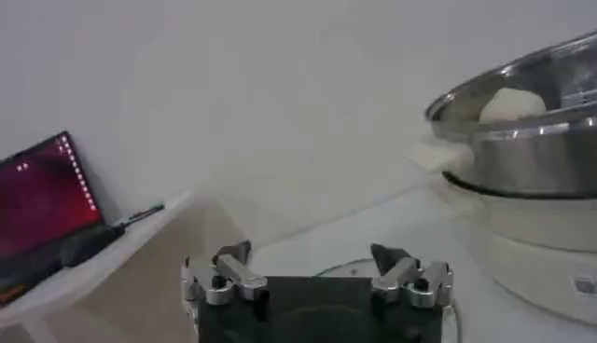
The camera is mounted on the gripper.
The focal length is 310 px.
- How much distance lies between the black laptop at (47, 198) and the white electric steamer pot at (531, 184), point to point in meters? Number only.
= 0.973
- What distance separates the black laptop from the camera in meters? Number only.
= 0.769
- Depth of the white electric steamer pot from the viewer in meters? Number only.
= 0.258
